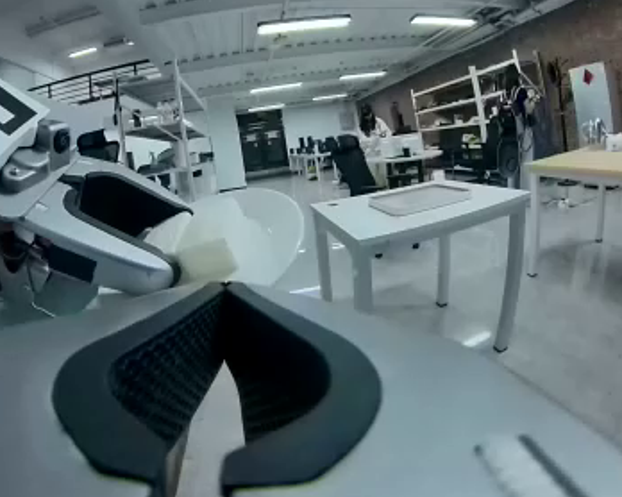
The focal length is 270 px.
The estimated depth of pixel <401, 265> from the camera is 236cm.
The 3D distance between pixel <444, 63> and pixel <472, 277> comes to 484cm.
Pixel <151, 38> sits 206cm from the camera.
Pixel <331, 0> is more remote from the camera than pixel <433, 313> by 44cm.
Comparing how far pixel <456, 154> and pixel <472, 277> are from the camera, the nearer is pixel <472, 277>.
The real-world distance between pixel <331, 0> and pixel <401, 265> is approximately 276cm.
